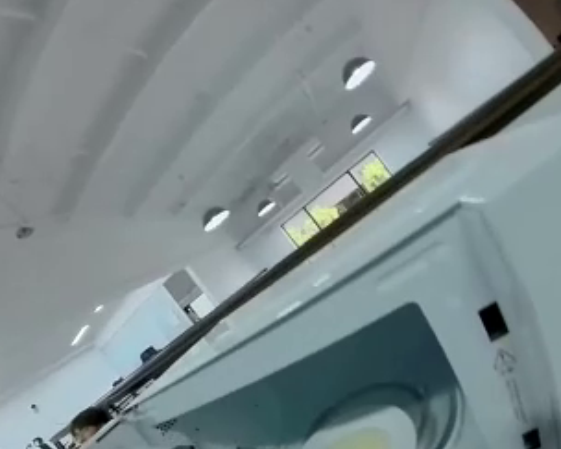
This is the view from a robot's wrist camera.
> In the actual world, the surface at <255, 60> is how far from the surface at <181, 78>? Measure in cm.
~130.9 centimeters
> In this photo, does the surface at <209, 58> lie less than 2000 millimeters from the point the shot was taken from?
No
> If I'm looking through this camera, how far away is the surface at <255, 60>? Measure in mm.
4460 millimeters, roughly.
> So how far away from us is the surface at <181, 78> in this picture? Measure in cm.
Roughly 374.6 centimeters.
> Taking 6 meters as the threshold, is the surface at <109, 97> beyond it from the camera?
No
